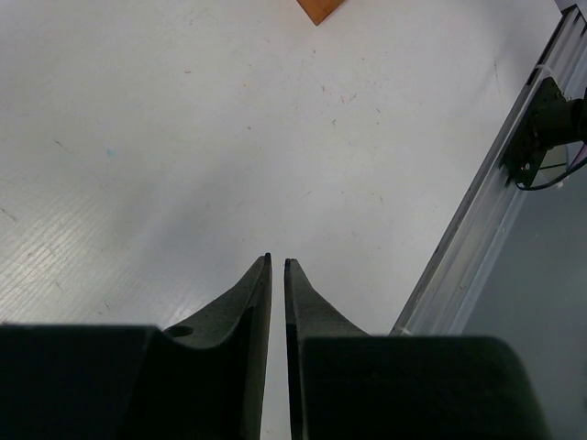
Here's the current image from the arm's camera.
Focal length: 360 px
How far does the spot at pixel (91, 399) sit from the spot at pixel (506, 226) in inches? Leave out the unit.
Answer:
24.2
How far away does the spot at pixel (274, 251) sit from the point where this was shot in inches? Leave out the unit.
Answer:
14.4
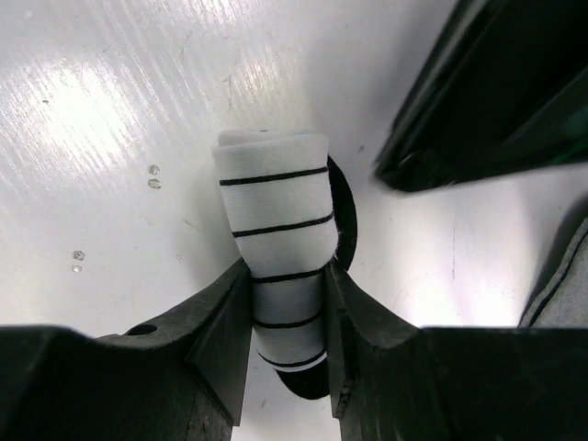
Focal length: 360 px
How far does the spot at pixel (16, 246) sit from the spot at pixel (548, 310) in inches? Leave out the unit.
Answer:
9.7
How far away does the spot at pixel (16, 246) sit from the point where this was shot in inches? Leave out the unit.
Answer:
5.1
